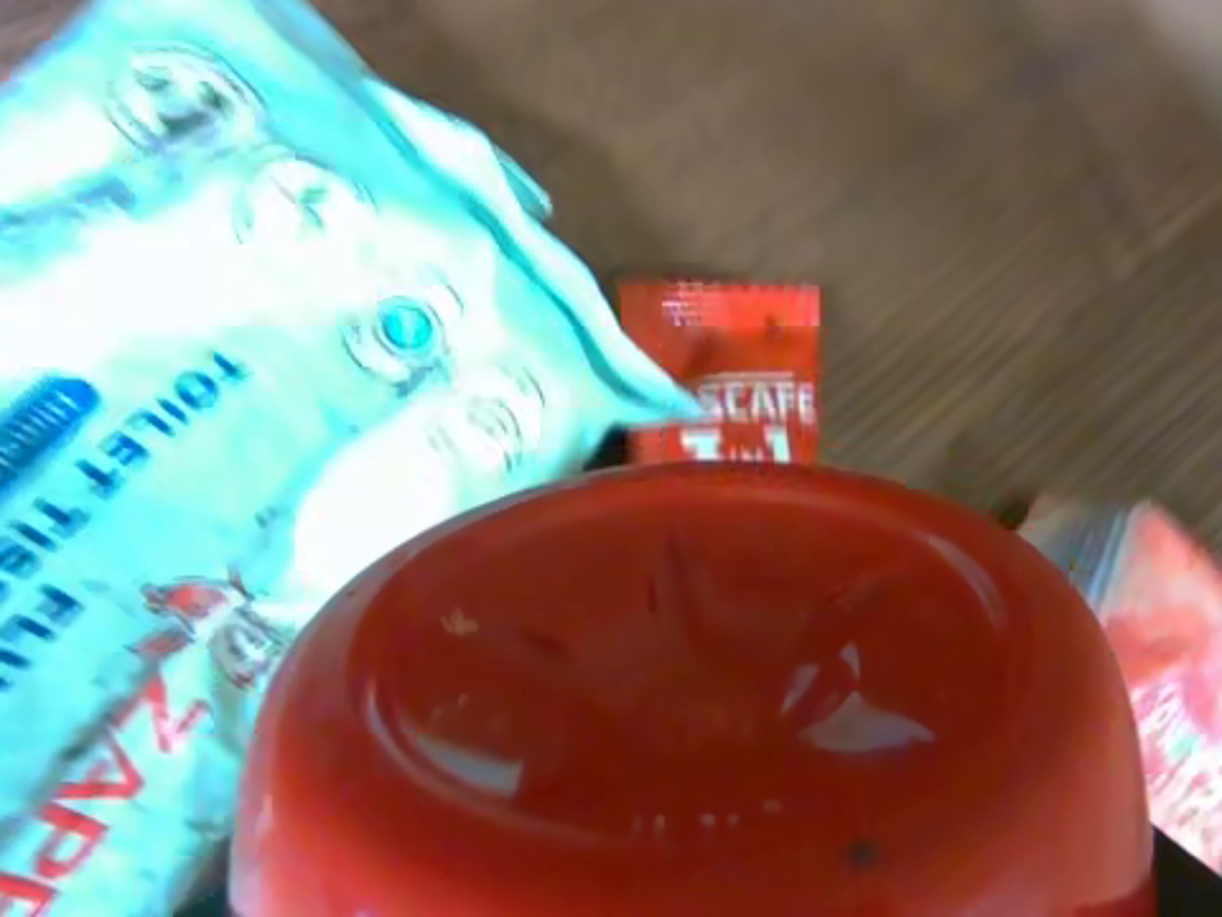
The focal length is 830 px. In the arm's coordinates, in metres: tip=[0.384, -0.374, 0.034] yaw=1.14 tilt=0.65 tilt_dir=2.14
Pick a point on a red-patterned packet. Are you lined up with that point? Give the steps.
Red-patterned packet: at (1202, 661)
Spot straight below the gripper: (641, 699)
Offset right in the picture ≈ 0.091 m
Offset up in the picture ≈ 0.006 m
Picture right, in the arm's axes = (cos(yaw), sin(yaw)) = (cos(1.14), sin(1.14)) = (0.418, 0.909)
Picture up, in the arm's axes = (-sin(yaw), cos(yaw)) = (-0.909, 0.418)
Move = offset right × picture right + offset up × picture up = 0.091 × (0.418, 0.909) + 0.006 × (-0.909, 0.418) = (0.033, 0.085) m
New position = tip + move = (0.384, -0.374) + (0.033, 0.085) = (0.417, -0.289) m
Distance to move = √(0.033² + 0.085²) = 0.091 m
Lined up (within 0.02 m)? 0.091 ≥ 0.02, so no
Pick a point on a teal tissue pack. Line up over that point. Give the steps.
Teal tissue pack: at (184, 408)
Spot straight below the gripper: (641, 699)
Offset right in the picture ≈ -0.061 m
Offset up in the picture ≈ 0.040 m
Picture right, in the arm's axes = (cos(yaw), sin(yaw)) = (cos(1.14), sin(1.14)) = (0.418, 0.909)
Picture up, in the arm's axes = (-sin(yaw), cos(yaw)) = (-0.909, 0.418)
Move = offset right × picture right + offset up × picture up = -0.061 × (0.418, 0.909) + 0.040 × (-0.909, 0.418) = (-0.062, -0.039) m
New position = tip + move = (0.384, -0.374) + (-0.062, -0.039) = (0.322, -0.413) m
Distance to move = √((-0.062)² + (-0.039)²) = 0.073 m
Lined up already (within 0.02 m)? 0.073 ≥ 0.02, so no
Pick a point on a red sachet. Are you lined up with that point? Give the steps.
Red sachet: at (731, 370)
Spot straight below the gripper: (641, 699)
Offset right in the picture ≈ 0.008 m
Offset up in the picture ≈ 0.051 m
Picture right, in the arm's axes = (cos(yaw), sin(yaw)) = (cos(1.14), sin(1.14)) = (0.418, 0.909)
Picture up, in the arm's axes = (-sin(yaw), cos(yaw)) = (-0.909, 0.418)
Move = offset right × picture right + offset up × picture up = 0.008 × (0.418, 0.909) + 0.051 × (-0.909, 0.418) = (-0.043, 0.029) m
New position = tip + move = (0.384, -0.374) + (-0.043, 0.029) = (0.341, -0.345) m
Distance to move = √((-0.043)² + 0.029²) = 0.052 m
Lined up (within 0.02 m)? 0.052 ≥ 0.02, so no
